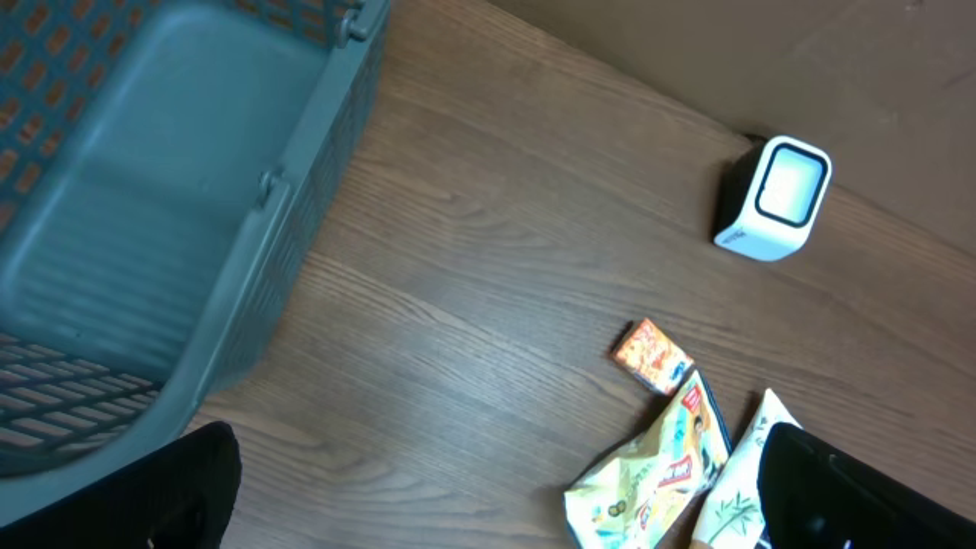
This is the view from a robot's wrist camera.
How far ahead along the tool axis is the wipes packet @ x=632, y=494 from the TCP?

0.264 meters

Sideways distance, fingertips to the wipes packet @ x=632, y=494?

right by 0.136 meters

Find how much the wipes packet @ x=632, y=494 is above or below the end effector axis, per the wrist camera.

down by 0.326 meters

